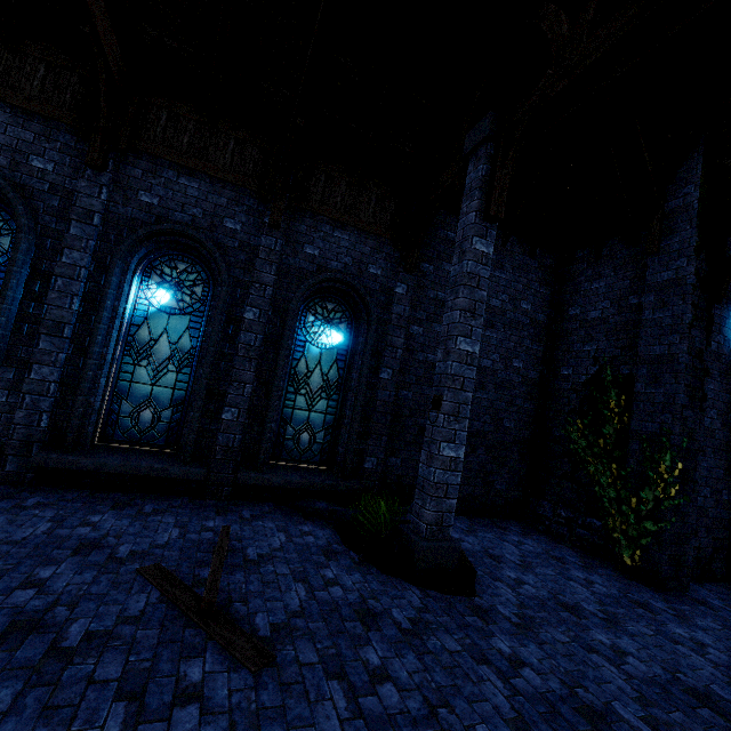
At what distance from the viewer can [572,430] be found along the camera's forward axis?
8.52m

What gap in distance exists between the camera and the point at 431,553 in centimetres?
508

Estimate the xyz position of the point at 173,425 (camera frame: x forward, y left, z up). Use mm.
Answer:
(6910, 3639, -1134)

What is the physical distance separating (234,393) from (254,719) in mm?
5068

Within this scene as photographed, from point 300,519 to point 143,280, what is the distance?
5.26 metres

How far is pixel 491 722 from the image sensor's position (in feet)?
9.32

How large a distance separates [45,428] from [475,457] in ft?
27.8

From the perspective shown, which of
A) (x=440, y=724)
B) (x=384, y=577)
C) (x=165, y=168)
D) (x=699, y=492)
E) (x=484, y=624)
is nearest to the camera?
(x=440, y=724)

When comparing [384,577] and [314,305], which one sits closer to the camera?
[384,577]

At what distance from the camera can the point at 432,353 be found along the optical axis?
8516mm

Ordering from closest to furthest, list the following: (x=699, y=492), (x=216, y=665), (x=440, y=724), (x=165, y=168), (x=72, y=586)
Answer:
1. (x=440, y=724)
2. (x=216, y=665)
3. (x=72, y=586)
4. (x=165, y=168)
5. (x=699, y=492)

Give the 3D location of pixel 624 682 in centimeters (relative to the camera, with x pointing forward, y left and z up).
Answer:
(362, -256, -314)

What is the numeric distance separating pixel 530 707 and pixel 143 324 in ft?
24.8

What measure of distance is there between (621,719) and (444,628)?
62.4 inches

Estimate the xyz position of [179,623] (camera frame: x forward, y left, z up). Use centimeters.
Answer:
(332, 168, -234)

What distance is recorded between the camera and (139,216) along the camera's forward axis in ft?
21.2

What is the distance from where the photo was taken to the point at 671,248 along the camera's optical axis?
7180 mm

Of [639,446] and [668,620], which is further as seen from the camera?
[639,446]

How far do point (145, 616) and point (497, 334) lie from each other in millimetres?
8504

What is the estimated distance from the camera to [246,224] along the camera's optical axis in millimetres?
7105

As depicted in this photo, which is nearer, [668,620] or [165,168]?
[668,620]

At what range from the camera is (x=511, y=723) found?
9.39ft

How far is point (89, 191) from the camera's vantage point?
615cm
